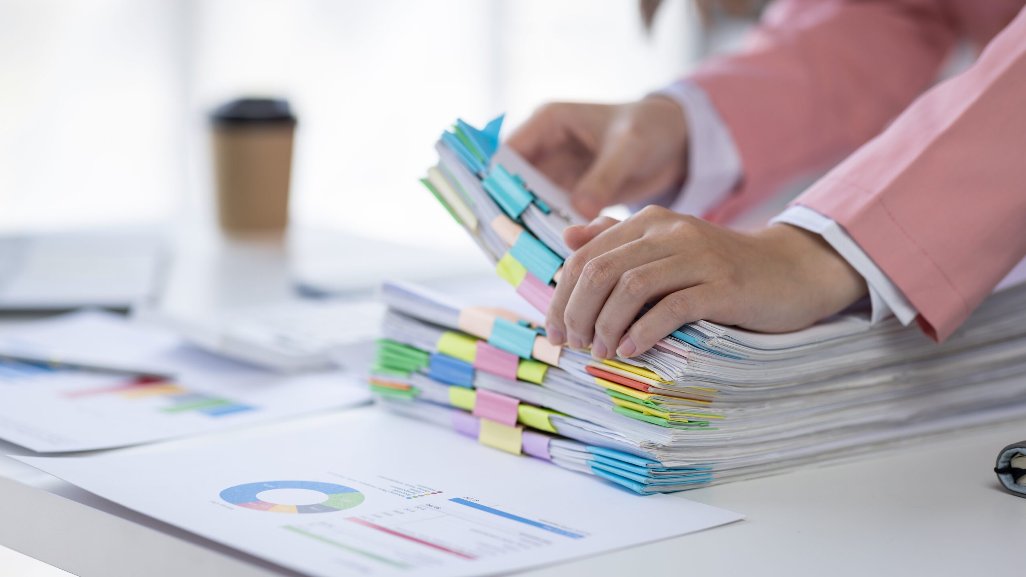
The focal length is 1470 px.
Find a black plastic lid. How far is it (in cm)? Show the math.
Pixel: (253, 112)
Edges: (211, 113), (291, 111)
Span in pixels = √((291 - 211)² + (113 - 111)²) = 80 px
Real span ≈ 7.6 cm
Distance = focal length × real span / span in pixels = 1470 × 7.6 / 80 = 139.7 cm
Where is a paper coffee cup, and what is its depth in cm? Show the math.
Pixel: (253, 163)
Edges: (251, 231), (253, 99)
Span in pixels = √((253 - 251)² + (231 - 99)²) = 132 px
Real span ≈ 12.6 cm
Distance = focal length × real span / span in pixels = 1470 × 12.6 / 132 = 140.3 cm
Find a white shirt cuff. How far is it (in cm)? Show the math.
Pixel: (858, 261)
Edges: (795, 204), (913, 319)
Span in pixels = √((913 - 795)² + (319 - 204)²) = 165 px
Real span ≈ 8.1 cm
Distance = focal length × real span / span in pixels = 1470 × 8.1 / 165 = 72.2 cm
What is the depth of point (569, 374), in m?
0.717
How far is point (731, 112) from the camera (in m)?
0.964
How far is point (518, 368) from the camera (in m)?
0.733
